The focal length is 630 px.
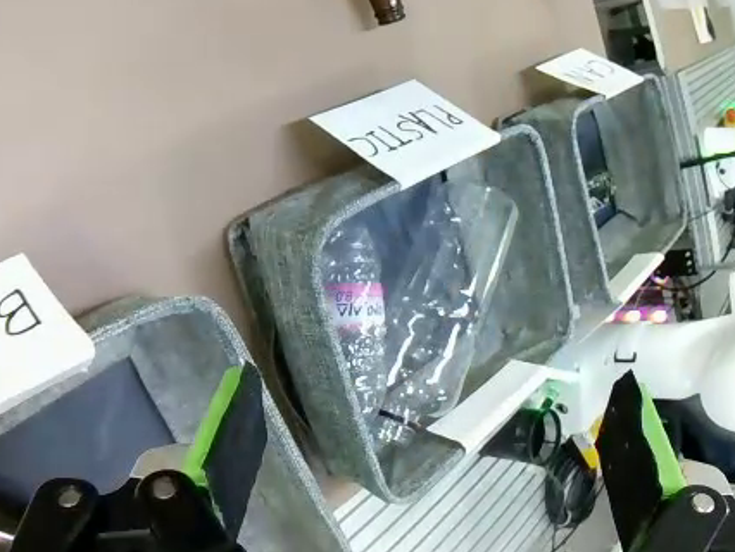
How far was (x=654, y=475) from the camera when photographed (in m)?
0.105

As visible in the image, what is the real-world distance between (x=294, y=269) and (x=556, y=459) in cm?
75.8

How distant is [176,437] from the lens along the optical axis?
402 mm

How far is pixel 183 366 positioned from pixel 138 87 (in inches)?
7.45

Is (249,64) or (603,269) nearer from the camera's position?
(249,64)

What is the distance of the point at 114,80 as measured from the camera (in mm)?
379

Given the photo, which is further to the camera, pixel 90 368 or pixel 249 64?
pixel 249 64

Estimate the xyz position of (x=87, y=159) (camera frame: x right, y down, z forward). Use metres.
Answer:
(-0.180, -0.072, 0.369)

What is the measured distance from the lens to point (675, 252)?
1.825m

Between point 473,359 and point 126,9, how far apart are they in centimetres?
43.9

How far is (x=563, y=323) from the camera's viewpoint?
23.43 inches

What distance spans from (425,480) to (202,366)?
0.624 feet

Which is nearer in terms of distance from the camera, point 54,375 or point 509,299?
point 54,375

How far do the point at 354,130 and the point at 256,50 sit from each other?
101 millimetres

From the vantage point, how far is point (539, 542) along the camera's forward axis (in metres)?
0.990

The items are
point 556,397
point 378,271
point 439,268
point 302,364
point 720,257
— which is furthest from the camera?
point 720,257

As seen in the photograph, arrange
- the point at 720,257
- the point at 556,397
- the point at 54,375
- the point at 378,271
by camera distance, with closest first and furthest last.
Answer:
1. the point at 54,375
2. the point at 378,271
3. the point at 556,397
4. the point at 720,257

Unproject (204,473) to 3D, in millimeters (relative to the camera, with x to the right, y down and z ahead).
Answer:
(-30, 37, 109)

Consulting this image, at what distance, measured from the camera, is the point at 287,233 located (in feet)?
1.305

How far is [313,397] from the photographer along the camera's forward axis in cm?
42.7

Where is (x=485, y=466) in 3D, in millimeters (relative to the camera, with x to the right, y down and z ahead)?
(170, 280, 877)

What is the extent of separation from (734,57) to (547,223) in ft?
7.126

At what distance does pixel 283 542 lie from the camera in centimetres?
41.6
